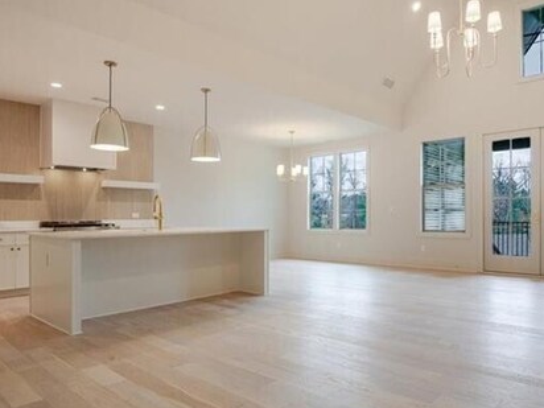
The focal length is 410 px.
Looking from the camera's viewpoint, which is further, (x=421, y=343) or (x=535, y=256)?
(x=535, y=256)

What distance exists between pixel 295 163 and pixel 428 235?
388cm

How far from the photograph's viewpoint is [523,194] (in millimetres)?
6613

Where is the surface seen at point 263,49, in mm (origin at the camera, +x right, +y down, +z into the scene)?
(-100, -2026, 5405)

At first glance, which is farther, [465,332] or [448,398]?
[465,332]

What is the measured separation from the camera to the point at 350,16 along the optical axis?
562 centimetres

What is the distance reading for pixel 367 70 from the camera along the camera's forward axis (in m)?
6.78

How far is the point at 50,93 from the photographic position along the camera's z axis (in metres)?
5.77

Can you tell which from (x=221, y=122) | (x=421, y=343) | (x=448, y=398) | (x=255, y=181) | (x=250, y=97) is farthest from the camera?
(x=255, y=181)

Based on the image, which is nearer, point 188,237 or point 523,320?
point 523,320

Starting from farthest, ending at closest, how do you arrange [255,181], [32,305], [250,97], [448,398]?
[255,181] → [250,97] → [32,305] → [448,398]

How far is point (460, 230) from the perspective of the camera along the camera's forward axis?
24.1ft

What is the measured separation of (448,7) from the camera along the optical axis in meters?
6.74

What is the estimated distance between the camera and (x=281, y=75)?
567 cm

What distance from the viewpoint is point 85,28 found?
12.7 feet

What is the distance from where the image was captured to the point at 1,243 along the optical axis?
5.62 meters

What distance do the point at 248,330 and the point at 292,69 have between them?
3.70 meters

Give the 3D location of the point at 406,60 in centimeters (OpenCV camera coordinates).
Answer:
(241, -259, 720)

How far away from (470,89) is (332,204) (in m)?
3.82

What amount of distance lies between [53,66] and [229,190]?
4754mm

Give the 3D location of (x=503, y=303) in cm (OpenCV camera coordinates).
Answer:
(269, 115, 462)

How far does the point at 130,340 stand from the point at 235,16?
11.7 feet

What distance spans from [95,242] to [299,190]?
6352mm
